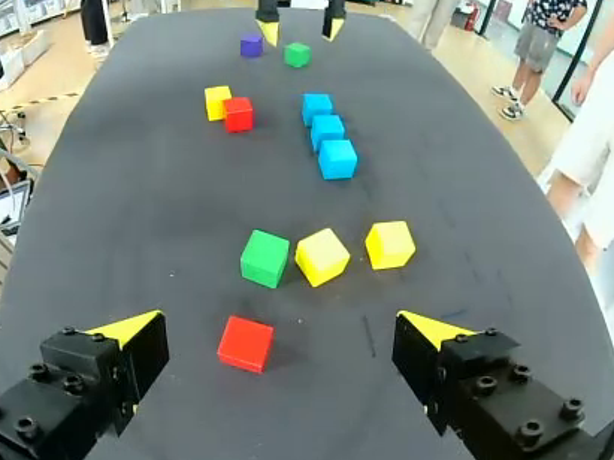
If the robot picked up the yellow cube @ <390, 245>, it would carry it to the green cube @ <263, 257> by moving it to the left in the frame.
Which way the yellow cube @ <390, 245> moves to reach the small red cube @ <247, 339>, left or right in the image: left.
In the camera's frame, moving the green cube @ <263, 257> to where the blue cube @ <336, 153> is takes 7 centimeters right, 9 centimeters up and 8 centimeters forward.
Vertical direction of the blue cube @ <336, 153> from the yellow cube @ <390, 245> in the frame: up
